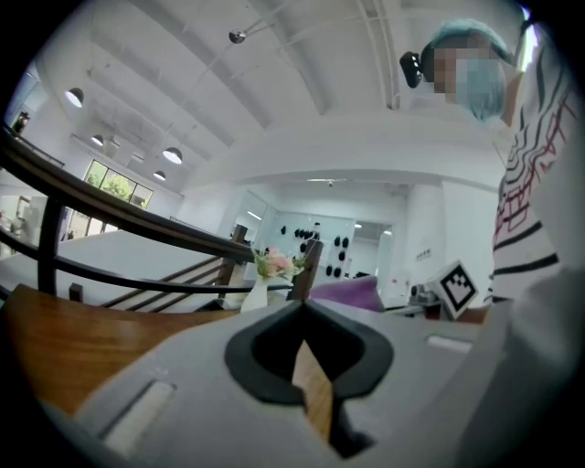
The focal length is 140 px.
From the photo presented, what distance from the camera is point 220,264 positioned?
6.830 ft

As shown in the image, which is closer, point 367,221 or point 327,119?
point 327,119

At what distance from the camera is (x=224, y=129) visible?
3.026 m

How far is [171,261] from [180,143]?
4313 mm

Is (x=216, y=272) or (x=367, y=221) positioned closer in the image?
(x=216, y=272)

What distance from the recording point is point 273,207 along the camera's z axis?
14.747 feet

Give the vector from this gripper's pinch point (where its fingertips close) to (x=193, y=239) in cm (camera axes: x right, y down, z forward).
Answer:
(-42.9, -2.9, 37.1)

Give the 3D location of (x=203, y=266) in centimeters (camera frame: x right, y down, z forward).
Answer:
(-141.9, 49.3, 182.0)

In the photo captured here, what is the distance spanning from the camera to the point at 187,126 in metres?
2.693

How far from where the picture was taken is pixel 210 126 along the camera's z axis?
2857 mm

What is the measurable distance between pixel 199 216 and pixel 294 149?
310.8 centimetres

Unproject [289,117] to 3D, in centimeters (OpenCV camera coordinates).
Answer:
(-19.4, -274.9, 268.4)

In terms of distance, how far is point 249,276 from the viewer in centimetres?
355.9

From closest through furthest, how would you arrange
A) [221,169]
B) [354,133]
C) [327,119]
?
[354,133], [327,119], [221,169]

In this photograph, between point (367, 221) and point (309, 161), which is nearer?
point (309, 161)

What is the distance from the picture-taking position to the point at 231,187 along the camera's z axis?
10.443 ft

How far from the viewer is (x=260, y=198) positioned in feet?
12.997

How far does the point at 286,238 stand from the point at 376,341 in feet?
13.975

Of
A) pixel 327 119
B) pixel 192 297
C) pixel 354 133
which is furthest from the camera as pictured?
pixel 327 119

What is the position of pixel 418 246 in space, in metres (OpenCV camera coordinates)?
(2.213, 0.230, 2.058)

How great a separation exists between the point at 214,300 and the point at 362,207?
3914 mm

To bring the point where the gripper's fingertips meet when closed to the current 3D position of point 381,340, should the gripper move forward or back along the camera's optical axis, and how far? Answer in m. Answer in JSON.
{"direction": "back", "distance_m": 0.060}

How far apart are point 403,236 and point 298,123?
11.896 ft

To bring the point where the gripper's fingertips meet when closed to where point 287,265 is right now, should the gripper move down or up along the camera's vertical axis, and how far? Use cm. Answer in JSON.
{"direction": "down", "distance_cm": 7.4}

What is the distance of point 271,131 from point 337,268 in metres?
3.938

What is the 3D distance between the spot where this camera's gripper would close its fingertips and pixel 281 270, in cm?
43.4

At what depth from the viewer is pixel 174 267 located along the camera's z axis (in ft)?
4.496
